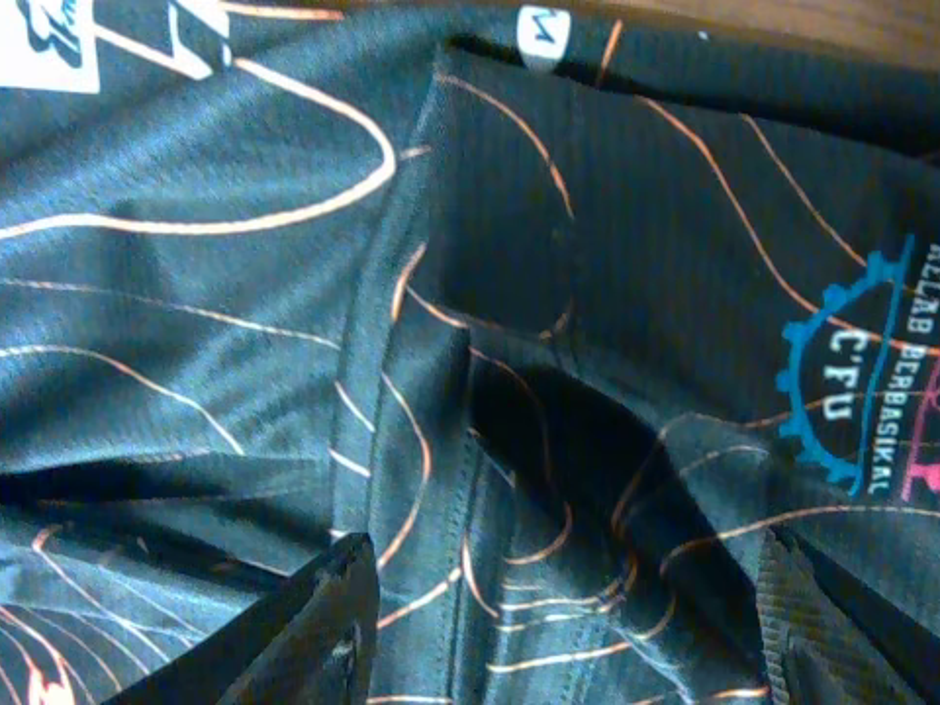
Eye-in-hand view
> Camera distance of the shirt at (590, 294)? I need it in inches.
4.3 in
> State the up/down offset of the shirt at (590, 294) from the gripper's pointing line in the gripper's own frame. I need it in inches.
1.3 in up
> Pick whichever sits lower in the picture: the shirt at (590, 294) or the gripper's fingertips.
the gripper's fingertips
